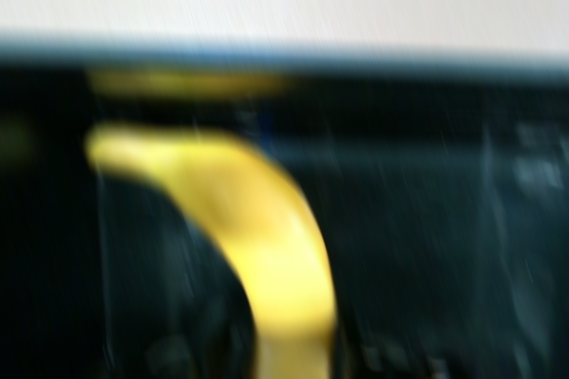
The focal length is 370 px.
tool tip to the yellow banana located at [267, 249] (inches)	2
